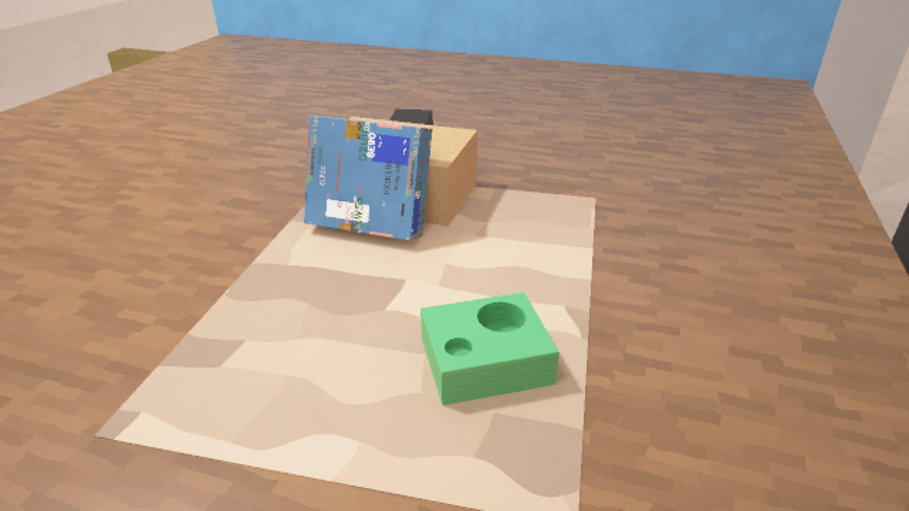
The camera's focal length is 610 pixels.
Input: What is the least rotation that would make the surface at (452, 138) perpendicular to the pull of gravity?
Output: 0°.
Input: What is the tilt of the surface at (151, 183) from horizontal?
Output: 0°.
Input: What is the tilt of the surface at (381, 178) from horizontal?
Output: 69°.
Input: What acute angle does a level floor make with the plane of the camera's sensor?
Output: 57°.
